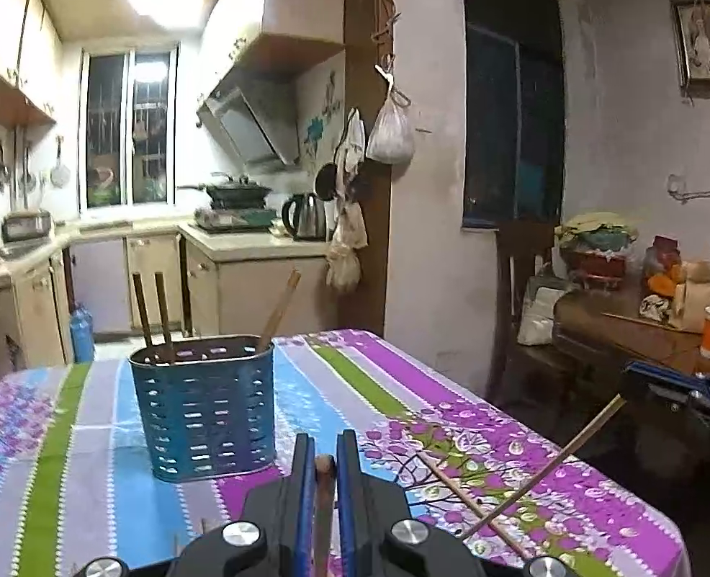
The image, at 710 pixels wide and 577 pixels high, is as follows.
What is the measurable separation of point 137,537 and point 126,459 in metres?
0.137

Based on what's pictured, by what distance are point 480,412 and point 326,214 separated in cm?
144.1

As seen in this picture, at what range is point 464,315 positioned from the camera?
1.884 m

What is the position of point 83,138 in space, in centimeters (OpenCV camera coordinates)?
(-207.2, -123.9, 284.0)

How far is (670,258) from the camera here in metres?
1.646

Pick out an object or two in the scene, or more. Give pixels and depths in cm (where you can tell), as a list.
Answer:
- blue perforated utensil holder (206,413): 41.9 cm
- brown chopstick (321,557)
- worktop (51,485): 37.4 cm

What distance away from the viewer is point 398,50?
1.471 meters

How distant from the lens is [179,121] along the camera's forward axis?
10.400 ft

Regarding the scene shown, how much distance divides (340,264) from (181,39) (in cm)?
267.5

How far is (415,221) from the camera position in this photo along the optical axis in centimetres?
165.6

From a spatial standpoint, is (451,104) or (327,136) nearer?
(451,104)

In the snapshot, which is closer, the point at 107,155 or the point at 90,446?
the point at 90,446

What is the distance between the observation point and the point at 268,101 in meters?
2.173

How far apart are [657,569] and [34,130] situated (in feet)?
12.389

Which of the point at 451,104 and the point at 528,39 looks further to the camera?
the point at 528,39

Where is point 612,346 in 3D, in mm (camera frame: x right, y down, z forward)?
(609, 119, 910)

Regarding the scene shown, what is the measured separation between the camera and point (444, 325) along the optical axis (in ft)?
6.034

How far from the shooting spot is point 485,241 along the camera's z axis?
1867 mm
